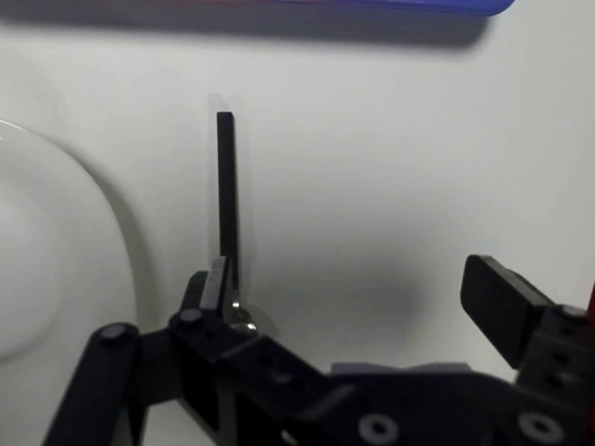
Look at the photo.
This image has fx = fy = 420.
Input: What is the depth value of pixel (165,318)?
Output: About 27.8 cm.
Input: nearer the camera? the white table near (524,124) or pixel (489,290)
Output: Pixel (489,290).
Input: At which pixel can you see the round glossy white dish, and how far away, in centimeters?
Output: (84,248), 23.3 cm
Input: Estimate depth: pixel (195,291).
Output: About 13.0 cm.
